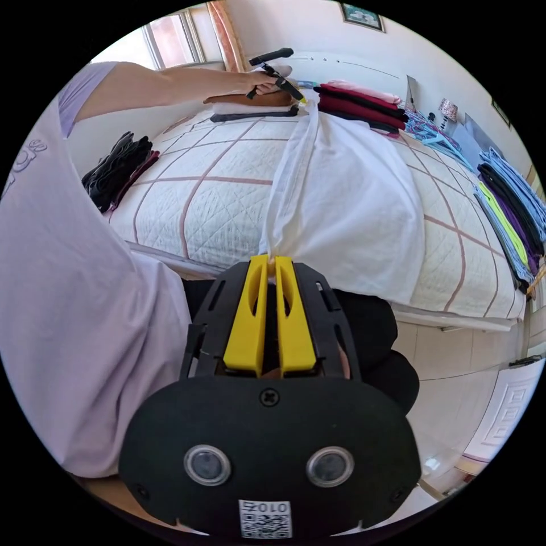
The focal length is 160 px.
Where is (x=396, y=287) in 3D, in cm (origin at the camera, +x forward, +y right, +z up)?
(21.4, 20.0, -1.2)

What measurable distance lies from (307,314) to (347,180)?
0.264 m

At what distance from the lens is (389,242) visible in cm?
19.6

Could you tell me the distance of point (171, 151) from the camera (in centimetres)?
42.2

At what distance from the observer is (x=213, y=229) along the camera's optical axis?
0.272 m

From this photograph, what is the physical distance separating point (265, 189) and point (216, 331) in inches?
10.22

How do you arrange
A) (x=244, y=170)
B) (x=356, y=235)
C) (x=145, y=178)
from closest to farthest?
(x=356, y=235)
(x=244, y=170)
(x=145, y=178)

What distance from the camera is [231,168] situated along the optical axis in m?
0.292

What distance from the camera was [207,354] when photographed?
0.061 metres

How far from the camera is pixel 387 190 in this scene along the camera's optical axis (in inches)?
8.30

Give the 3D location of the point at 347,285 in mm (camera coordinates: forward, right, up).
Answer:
(221, 109, -8)

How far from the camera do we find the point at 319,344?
66mm

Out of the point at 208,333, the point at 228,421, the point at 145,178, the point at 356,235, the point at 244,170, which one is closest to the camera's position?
the point at 228,421

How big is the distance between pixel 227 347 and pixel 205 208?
11.39 inches

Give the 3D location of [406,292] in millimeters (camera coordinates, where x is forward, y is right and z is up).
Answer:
(217, 229, -21)

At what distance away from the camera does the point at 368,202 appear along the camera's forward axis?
206 millimetres

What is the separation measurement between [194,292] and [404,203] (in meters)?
0.392

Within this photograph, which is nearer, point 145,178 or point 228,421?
point 228,421

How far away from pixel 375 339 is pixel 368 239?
145mm

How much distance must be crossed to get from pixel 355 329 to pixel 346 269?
3.38 inches

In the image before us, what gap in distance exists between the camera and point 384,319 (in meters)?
0.208

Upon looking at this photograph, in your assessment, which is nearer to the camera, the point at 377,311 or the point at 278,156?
the point at 377,311

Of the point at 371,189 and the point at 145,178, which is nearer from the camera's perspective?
the point at 371,189
